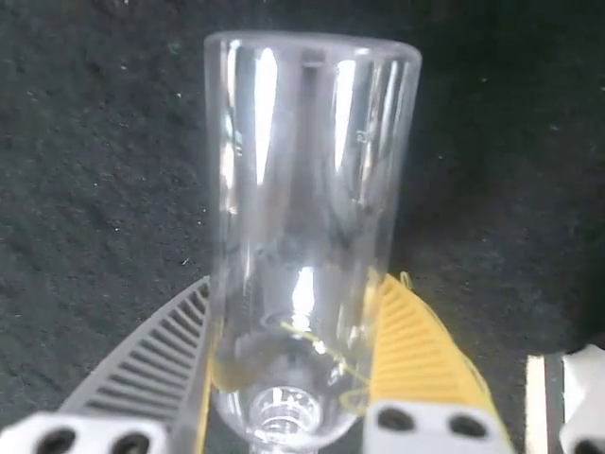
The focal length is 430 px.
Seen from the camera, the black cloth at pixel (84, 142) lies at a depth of 170 mm.
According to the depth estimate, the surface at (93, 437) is 79 mm from the camera.
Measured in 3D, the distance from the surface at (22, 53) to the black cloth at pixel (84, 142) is 40 mm.
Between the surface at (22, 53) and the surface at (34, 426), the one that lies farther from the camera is the surface at (22, 53).
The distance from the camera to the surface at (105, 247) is 187 mm.
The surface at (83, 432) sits 79 mm from the camera.
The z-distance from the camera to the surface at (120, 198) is 174 mm.
